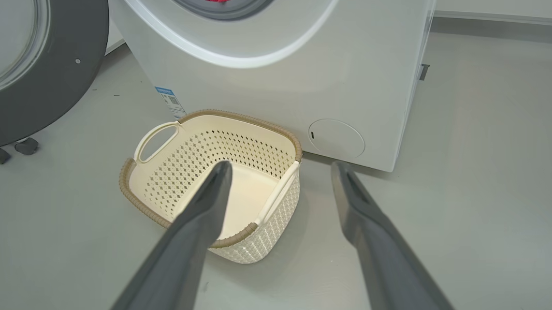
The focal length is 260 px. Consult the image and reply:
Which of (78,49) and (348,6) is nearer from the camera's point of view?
(348,6)

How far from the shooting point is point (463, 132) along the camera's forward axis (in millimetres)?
503

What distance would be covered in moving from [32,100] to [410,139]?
66.9 centimetres

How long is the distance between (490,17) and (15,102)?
3.700 feet

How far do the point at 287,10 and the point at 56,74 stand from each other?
1.193 feet

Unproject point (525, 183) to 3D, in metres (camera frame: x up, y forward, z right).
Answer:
(-0.045, 0.393, 0.393)

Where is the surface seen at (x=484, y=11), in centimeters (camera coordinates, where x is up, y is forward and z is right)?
(41.1, 73.0, 59.7)

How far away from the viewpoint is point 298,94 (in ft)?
1.38

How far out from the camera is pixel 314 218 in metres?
0.47

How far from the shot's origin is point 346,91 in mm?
376

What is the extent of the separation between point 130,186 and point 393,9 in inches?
15.62

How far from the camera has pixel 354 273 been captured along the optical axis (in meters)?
0.38

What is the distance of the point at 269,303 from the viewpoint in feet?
1.26

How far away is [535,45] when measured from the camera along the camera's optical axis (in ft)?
2.03

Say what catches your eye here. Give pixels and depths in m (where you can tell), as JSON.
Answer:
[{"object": "blue label", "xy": [168, 100]}, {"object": "washing machine", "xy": [354, 63], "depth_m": 0.337}, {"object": "door", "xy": [44, 78], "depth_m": 0.376}, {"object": "basket", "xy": [251, 119]}]

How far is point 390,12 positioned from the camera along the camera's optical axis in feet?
0.90

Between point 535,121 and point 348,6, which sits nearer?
point 348,6
